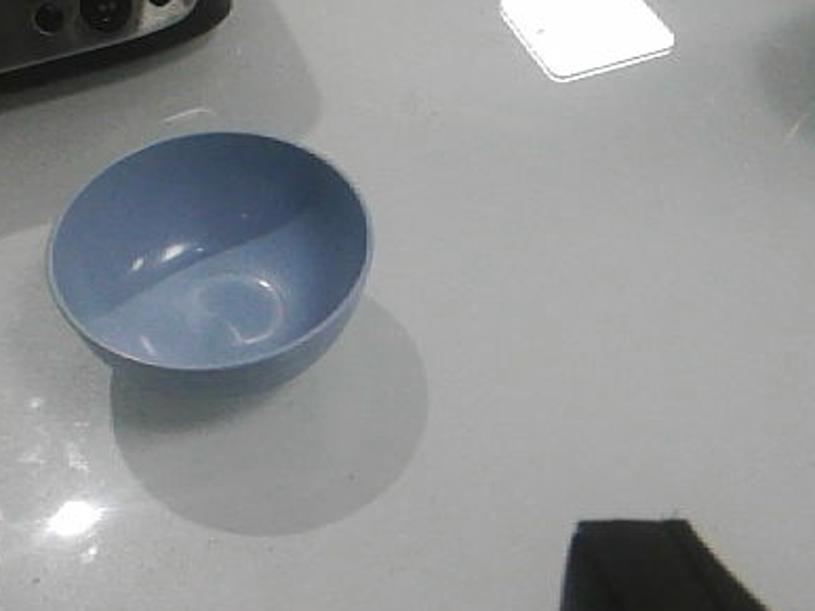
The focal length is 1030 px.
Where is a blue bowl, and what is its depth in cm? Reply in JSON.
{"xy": [211, 258], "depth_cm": 48.1}
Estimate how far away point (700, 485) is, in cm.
40.3
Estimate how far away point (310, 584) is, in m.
0.389
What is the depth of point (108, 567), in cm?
39.7
